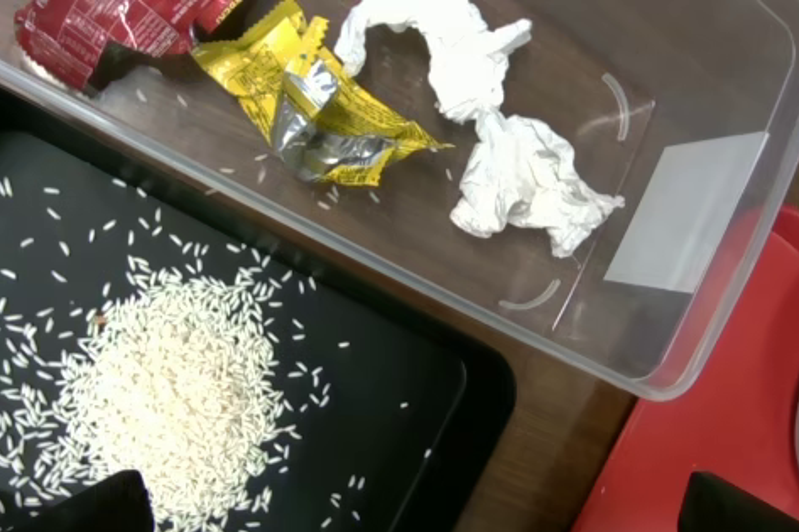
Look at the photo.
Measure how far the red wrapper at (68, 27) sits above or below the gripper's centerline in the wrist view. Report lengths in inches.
Estimate: 3.0 inches up.
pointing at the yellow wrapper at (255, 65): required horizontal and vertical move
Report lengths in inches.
Adjust 2.9 inches left and 2.4 inches up.
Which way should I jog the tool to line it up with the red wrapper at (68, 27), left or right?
Left, as far as I can tell.
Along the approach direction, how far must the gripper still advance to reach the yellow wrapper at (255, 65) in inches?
Approx. 7.8 inches.
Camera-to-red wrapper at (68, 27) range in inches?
Maybe 8.3 inches.
